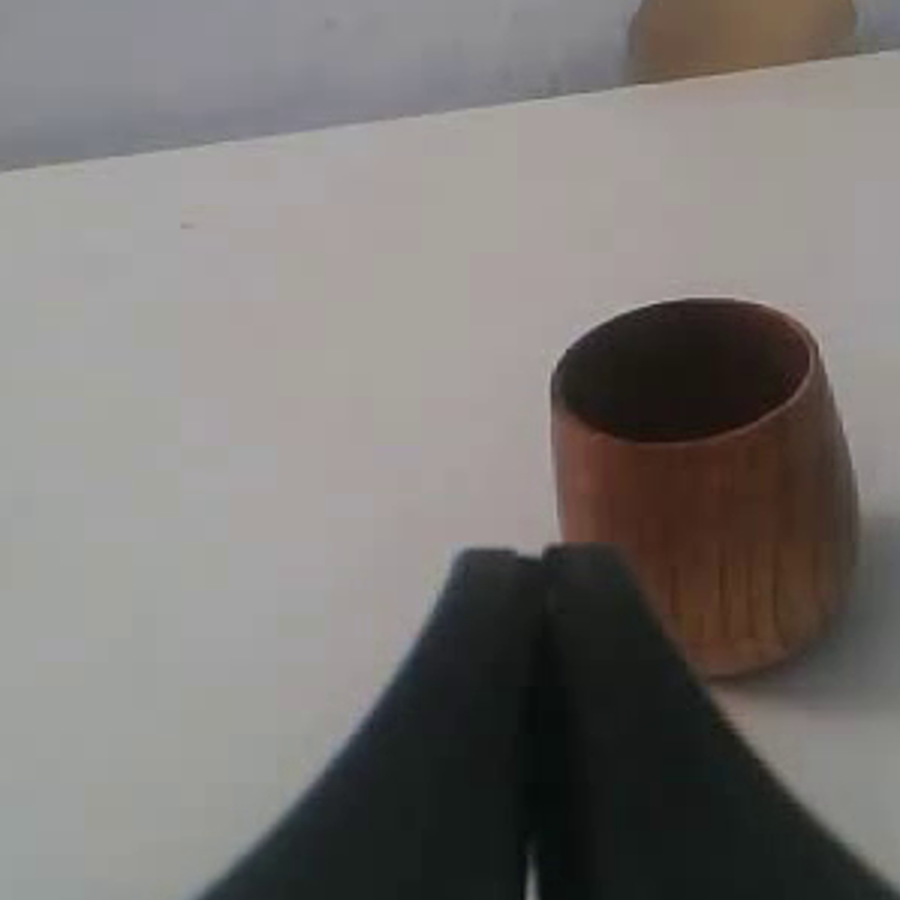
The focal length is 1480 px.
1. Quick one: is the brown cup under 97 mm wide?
yes
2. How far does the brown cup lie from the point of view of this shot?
325 mm
